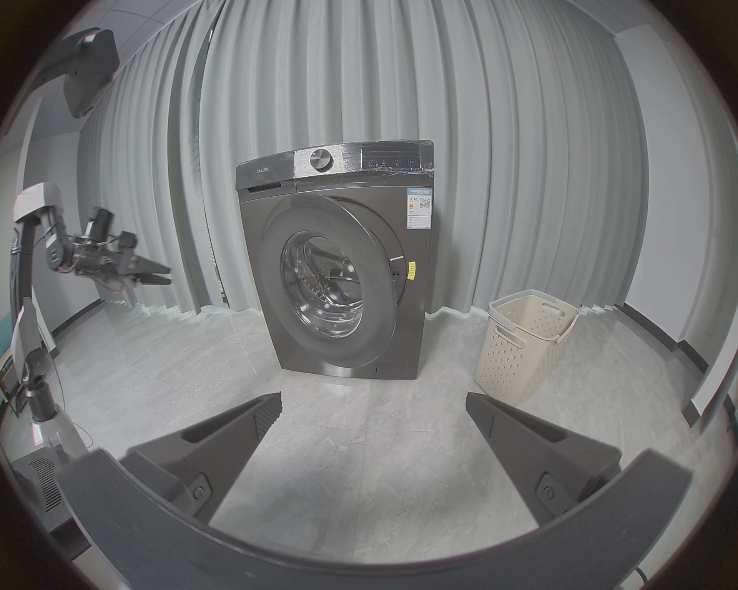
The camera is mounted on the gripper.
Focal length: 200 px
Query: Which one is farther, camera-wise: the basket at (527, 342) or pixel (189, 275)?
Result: pixel (189, 275)
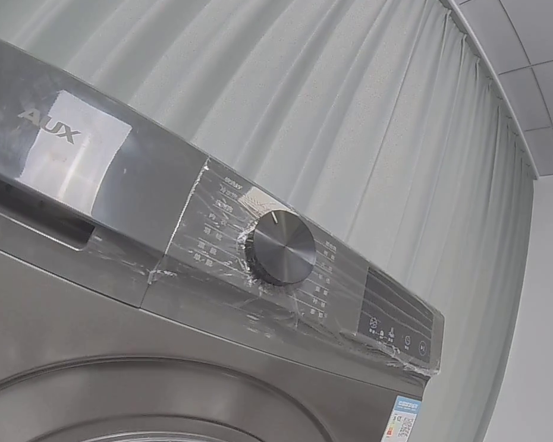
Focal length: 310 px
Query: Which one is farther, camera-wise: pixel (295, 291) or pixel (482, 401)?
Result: pixel (482, 401)
